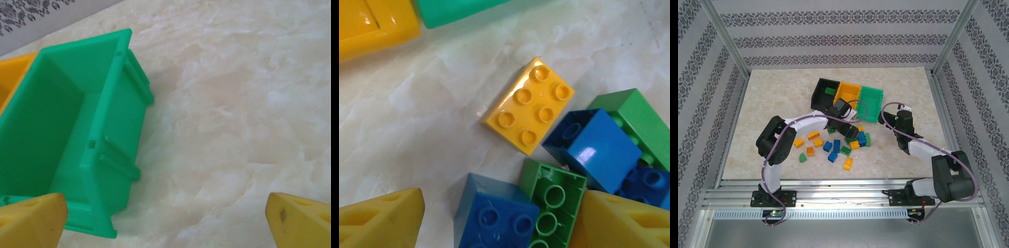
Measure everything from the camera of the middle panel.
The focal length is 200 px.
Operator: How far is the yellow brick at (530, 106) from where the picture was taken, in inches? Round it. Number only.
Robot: 4
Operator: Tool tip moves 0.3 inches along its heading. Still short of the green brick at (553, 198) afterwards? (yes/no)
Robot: Yes
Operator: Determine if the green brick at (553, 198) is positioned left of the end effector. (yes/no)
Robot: No
